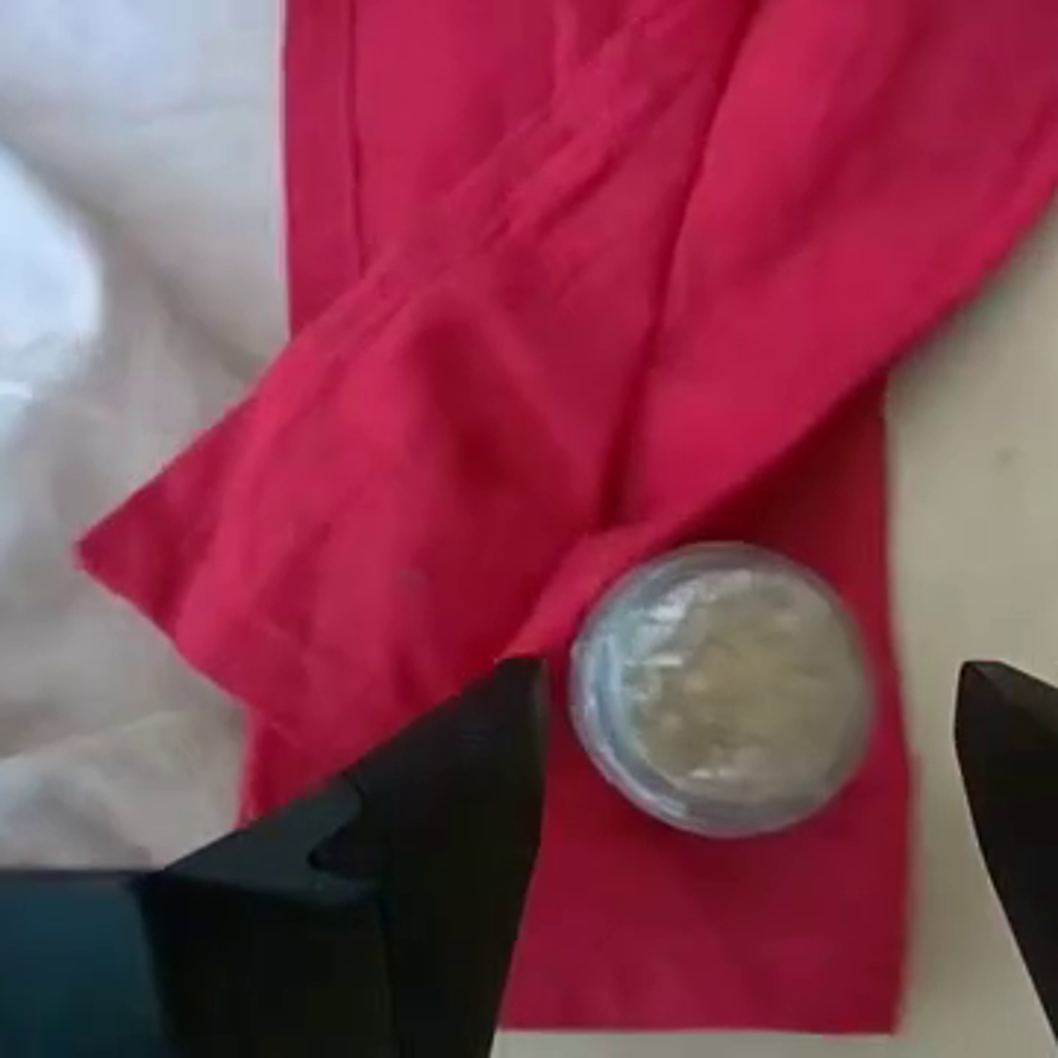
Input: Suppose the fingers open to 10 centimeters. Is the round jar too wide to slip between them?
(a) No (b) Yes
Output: (a) No
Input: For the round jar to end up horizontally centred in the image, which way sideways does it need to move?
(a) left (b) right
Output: (a) left
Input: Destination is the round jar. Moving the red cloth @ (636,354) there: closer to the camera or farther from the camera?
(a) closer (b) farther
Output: (a) closer
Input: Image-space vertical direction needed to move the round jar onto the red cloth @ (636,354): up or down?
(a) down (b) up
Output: (b) up
